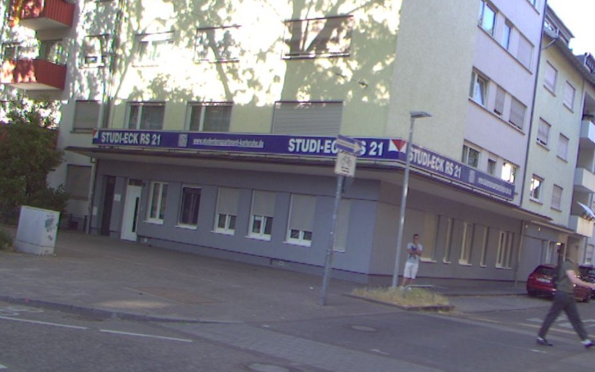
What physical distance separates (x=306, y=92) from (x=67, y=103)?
45.7ft

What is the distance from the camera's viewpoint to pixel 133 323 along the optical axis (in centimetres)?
942

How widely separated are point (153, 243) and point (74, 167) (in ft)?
22.3

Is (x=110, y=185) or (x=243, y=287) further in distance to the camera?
(x=110, y=185)

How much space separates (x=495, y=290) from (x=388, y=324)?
14494 millimetres

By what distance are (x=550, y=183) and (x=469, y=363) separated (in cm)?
2673

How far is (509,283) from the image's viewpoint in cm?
2838

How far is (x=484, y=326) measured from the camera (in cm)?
1300

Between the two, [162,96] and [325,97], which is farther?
[162,96]

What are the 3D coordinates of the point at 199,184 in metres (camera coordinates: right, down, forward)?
(-3.57, -0.01, 24.58)

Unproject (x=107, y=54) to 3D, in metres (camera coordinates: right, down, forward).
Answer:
(-7.94, -5.32, 29.09)

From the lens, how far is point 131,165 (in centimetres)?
2698

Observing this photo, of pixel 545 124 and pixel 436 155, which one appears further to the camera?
pixel 545 124

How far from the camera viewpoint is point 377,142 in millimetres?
17845

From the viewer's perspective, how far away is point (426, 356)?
8561 millimetres

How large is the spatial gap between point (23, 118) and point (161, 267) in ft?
45.0

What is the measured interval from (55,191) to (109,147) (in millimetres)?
3797

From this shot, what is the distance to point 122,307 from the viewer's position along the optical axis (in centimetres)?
1021

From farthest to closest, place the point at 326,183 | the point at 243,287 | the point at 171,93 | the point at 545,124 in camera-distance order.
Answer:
the point at 545,124, the point at 171,93, the point at 326,183, the point at 243,287

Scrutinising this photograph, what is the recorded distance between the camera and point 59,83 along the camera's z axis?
3101 cm

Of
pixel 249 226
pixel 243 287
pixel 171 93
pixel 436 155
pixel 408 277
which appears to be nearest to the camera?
pixel 243 287

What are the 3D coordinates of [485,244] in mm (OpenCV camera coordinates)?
(8009, 2345, 26086)

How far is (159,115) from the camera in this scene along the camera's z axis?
89.7ft
